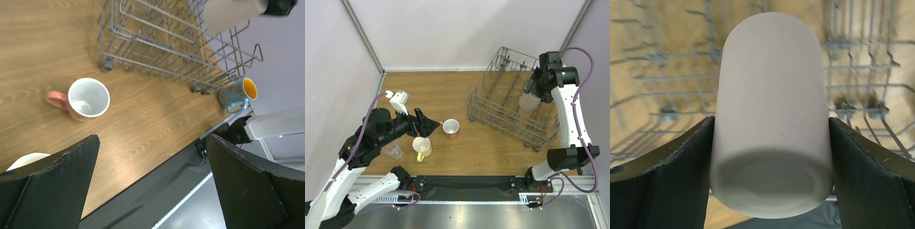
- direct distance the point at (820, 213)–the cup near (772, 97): 16.1 inches
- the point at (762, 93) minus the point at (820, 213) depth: -13.2 inches
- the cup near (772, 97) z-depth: 4.5 inches
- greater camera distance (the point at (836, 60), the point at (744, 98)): the point at (836, 60)
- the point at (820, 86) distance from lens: 5.3 inches
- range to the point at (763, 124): 4.2 inches
